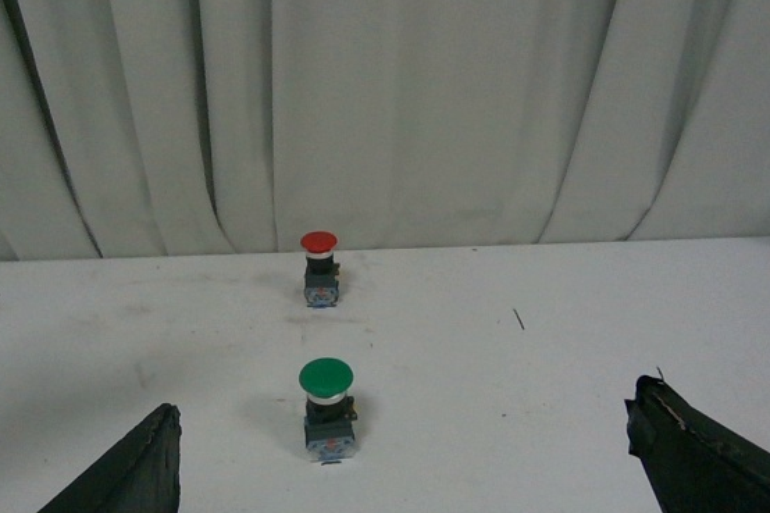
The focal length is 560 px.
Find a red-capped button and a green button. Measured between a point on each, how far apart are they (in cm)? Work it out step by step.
Red-capped button: at (318, 241), depth ≈ 57.3 cm
Green button: at (325, 378), depth ≈ 38.5 cm
Offset in the image plane ≈ 11.0 cm
Depth offset = 57.3 - 38.5 = 18.8 cm
Total distance = √(offset in the image plane² + depth offset²) = √(11.0² + 18.8²) = 21.8 cm
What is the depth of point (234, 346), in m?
0.546
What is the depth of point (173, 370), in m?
0.518
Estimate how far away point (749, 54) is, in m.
0.559
